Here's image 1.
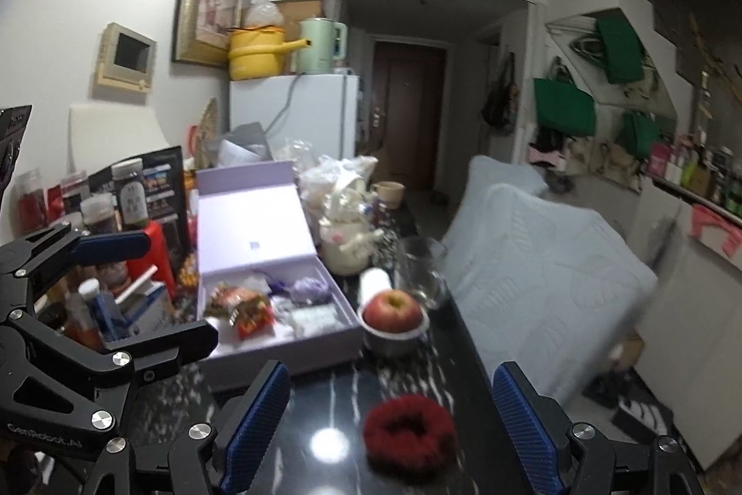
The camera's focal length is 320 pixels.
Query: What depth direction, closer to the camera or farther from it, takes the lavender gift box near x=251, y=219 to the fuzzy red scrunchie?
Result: Closer
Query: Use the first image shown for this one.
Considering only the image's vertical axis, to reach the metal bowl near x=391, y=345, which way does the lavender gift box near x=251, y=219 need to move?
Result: Down
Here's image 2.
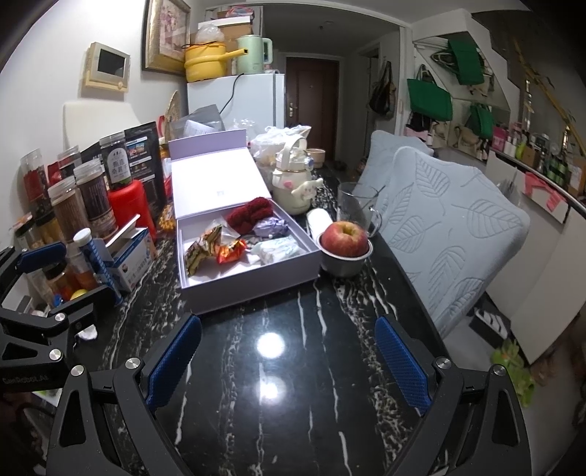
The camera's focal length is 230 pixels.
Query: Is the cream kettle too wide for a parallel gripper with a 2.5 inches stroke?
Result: Yes
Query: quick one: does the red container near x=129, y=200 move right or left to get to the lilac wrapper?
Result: Right
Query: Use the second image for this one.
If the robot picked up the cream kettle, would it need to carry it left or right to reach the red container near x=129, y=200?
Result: Left
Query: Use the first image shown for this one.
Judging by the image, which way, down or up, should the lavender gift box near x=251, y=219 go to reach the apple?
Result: Down
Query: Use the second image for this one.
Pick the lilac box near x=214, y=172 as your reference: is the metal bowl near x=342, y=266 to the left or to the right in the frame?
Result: Right
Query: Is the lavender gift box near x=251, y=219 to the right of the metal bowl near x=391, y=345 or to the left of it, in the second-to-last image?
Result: Left
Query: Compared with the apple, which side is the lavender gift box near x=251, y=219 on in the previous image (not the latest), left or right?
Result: Left
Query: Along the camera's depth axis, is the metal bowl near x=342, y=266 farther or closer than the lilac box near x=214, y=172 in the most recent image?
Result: Closer
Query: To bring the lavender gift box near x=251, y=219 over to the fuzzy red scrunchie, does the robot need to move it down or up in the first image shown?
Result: Down
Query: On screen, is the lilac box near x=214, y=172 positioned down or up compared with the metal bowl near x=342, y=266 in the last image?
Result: Up
